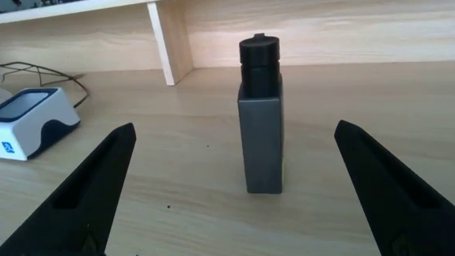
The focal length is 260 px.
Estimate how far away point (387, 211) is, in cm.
8.4
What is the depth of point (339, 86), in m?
0.406
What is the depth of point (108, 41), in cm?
63.0
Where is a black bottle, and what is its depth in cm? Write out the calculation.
Position in the image: (260, 92)
Endpoints: (238, 114), (283, 112)
Span in pixels = √((283 - 238)² + (114 - 112)²) = 45 px
True span ≈ 3.3 cm
Depth = focal length × true span / span in pixels = 260 × 3.3 / 45 = 19.1 cm
